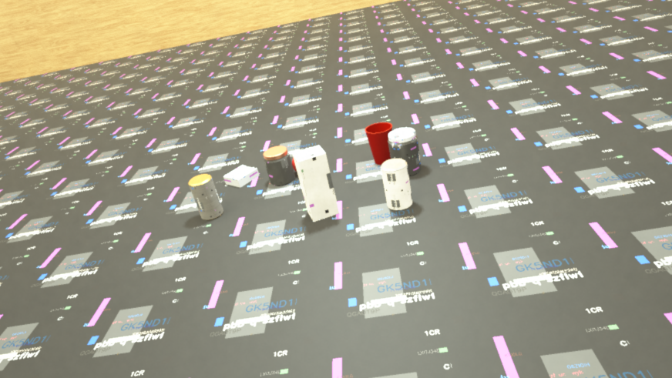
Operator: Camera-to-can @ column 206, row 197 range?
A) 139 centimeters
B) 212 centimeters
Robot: A) 139 centimeters
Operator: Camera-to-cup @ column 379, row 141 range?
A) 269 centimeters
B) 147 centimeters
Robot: B) 147 centimeters
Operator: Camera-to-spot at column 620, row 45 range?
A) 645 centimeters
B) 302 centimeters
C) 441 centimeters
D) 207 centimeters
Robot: D) 207 centimeters
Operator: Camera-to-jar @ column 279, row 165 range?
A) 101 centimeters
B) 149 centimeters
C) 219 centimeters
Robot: B) 149 centimeters
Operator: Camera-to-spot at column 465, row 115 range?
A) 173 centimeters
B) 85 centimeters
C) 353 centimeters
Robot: A) 173 centimeters
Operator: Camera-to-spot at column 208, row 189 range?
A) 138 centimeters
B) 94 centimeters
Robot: A) 138 centimeters
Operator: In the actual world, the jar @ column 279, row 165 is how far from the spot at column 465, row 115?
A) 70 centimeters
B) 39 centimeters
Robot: A) 70 centimeters
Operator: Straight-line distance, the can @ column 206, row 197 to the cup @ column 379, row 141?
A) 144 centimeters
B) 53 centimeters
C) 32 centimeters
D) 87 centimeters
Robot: B) 53 centimeters
